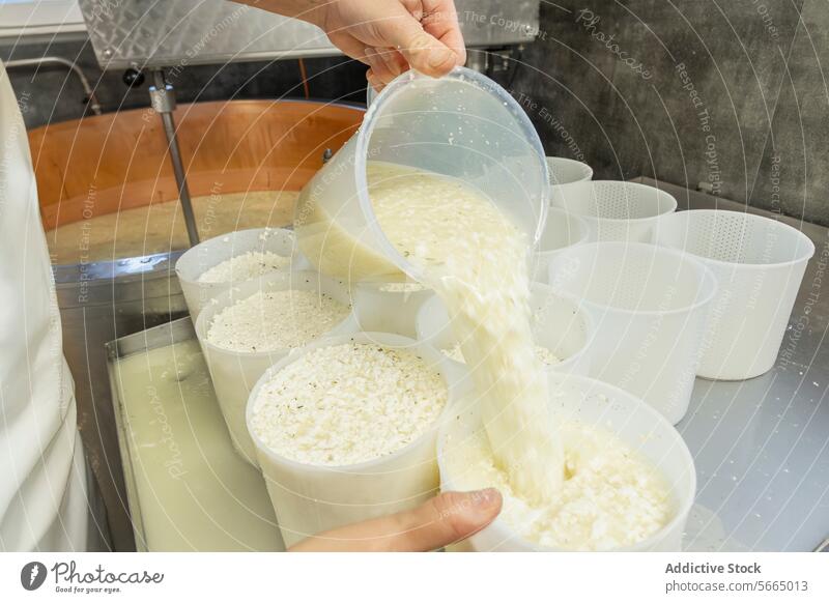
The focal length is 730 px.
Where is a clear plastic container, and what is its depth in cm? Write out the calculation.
Position in the image: (605, 417)
Opposite edges: (437, 452), (690, 454)
Size in the image = √((690 − 437)² + (454 − 452)²) = 253 px
True size ≈ 16.0 cm
Distance from the camera = focal length × true size ÷ size in the image = 730 × 16.0 ÷ 253 = 46.2 cm
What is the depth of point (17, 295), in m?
0.448
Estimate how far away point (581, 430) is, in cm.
49.3
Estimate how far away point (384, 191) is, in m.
0.531
